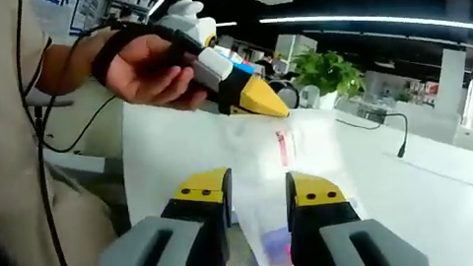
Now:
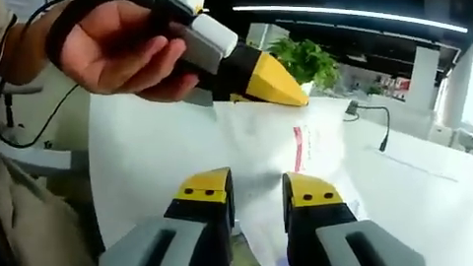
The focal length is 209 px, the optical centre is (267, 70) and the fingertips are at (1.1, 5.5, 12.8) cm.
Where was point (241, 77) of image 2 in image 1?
[234, 95]
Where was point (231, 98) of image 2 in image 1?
[231, 109]
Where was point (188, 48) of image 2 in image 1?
[196, 74]
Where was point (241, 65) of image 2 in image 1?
[233, 86]
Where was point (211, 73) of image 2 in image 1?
[215, 91]
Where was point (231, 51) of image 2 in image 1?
[227, 76]
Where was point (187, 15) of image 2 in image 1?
[197, 47]
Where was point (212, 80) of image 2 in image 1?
[217, 95]
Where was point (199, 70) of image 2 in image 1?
[206, 88]
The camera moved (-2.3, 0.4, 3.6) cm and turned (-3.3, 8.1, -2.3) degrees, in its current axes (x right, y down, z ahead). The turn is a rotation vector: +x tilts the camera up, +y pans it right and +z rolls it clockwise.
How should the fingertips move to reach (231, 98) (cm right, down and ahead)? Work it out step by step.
In image 1: (231, 109)
Lens distortion: too large to triangulate
Depth by eye ≈ 15.2 cm
Right of the camera = (x − centre x) × depth ÷ focal length = (231 − 267) × 15.2 ÷ 209 = -2.6 cm
Down from the camera = (y − centre y) × depth ÷ focal length = (98 − 70) × 15.2 ÷ 209 = 2.0 cm
From the fingertips = (right, down, depth) − fingertips = (-2.6, 2.0, 15.2) − (1.1, 5.5, 12.8) = (-3.7, -3.5, 2.4) cm
Is that point where the fingertips would close? no
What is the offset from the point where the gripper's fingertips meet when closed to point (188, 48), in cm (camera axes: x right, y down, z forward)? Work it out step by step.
In image 1: (196, 74)
Lens distortion: too large to triangulate
Depth by eye ≈ 13.5 cm
Right of the camera ≈ -5.4 cm
Down from the camera ≈ -1.5 cm
From the fingertips = (right, down, depth) − fingertips = (-5.4, -1.5, 13.5) − (1.1, 5.5, 12.8) = (-6.5, -7.0, 0.7) cm
Is that point where the fingertips would close? no
